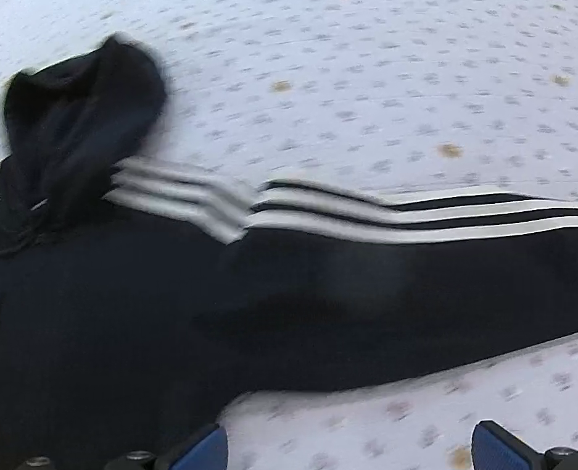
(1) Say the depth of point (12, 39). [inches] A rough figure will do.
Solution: 30 in
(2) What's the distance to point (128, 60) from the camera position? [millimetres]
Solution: 496 mm
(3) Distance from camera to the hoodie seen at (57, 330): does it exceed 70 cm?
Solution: nope
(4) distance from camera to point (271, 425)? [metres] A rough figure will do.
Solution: 0.34 m
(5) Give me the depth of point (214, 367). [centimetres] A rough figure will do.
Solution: 36 cm
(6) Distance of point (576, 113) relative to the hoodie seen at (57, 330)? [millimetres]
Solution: 628 mm
